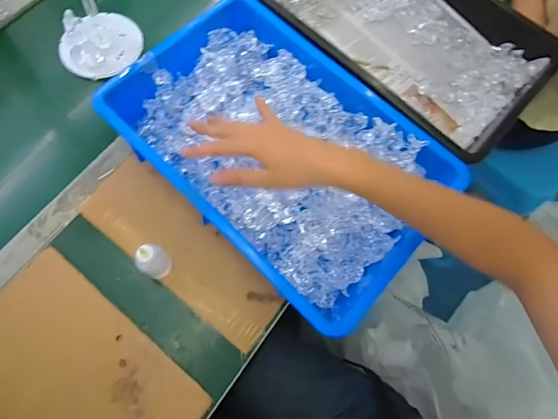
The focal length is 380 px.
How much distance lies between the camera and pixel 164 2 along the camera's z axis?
0.802 meters

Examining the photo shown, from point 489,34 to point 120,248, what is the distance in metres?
0.655

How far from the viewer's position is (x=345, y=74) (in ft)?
1.694

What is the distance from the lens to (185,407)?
44.8 cm

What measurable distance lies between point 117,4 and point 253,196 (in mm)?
580

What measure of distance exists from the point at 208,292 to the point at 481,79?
1.741ft

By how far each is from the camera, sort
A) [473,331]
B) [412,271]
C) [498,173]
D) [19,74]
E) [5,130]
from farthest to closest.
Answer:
[412,271] > [473,331] > [498,173] > [5,130] > [19,74]

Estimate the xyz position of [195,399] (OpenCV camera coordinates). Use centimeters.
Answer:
(-10.1, 22.2, 45.2)

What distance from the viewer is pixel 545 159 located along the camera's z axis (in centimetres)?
86.4

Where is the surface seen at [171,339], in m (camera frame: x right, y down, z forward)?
(-0.137, 0.162, 0.473)

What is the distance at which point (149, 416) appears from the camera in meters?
0.441

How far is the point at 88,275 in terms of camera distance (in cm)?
48.2

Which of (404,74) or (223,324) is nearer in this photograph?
(223,324)

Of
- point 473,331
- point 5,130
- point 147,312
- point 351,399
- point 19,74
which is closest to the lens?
point 147,312

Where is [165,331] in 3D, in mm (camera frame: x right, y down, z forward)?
(-144, 152, 473)

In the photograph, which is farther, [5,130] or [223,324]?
[5,130]

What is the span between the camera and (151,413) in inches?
17.39

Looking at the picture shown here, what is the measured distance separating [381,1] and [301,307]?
0.546 m

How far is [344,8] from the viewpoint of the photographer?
25.27 inches

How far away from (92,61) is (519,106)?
63.6cm

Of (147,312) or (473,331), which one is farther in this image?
(473,331)

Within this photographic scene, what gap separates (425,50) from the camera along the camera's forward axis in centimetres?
64.8

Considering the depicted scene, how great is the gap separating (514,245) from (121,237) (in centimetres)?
44.2
